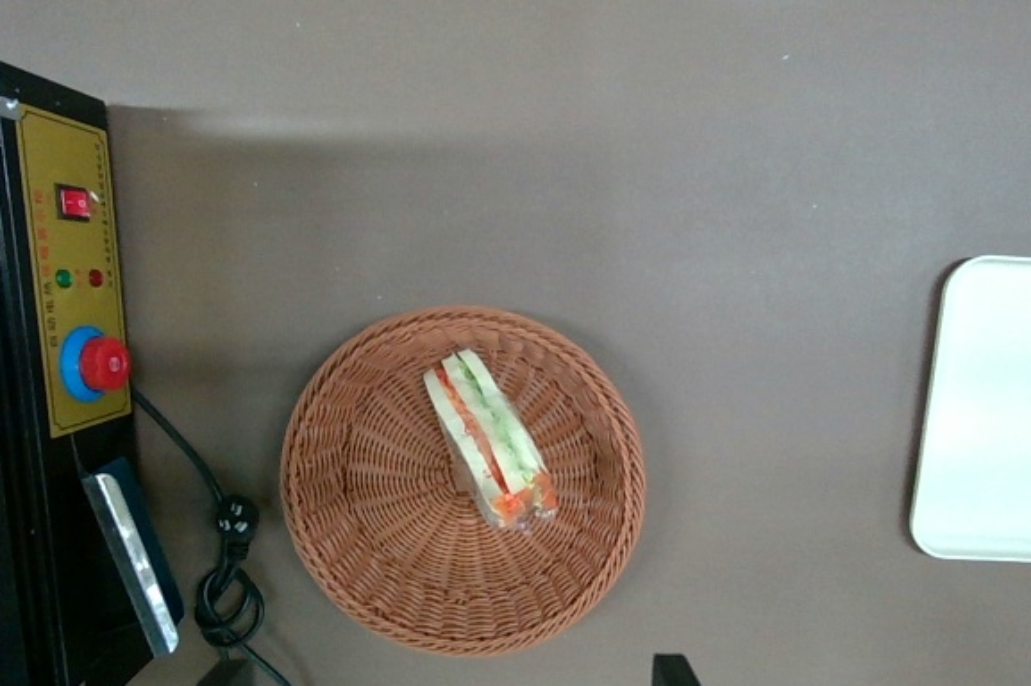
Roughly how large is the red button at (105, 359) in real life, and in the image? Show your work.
Physical size ~ 4.0 cm
Opposite edges: (105, 338), (105, 390)
Size in the image = 390 - 338 = 52 px
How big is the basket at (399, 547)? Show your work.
Physical size ~ 29.4 cm
Opposite edges: (283, 481), (644, 481)
Size in the image = 644 - 283 = 361 px
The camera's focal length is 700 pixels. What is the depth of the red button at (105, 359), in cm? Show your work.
Distance from the camera = focal length * physical size / size in the image = 700 * 4.0 / 52 = 53.8 cm
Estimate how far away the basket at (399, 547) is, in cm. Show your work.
Distance from the camera = focal length * physical size / size in the image = 700 * 29.4 / 361 = 57.0 cm
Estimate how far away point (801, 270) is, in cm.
58.3
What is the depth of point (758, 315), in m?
0.589
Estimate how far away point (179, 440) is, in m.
0.605
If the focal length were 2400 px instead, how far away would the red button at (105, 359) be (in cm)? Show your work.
Distance from the camera = focal length * physical size / size in the image = 2400 * 4.0 / 52 = 184.6 cm
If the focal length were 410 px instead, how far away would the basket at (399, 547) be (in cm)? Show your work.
Distance from the camera = focal length * physical size / size in the image = 410 * 29.4 / 361 = 33.4 cm
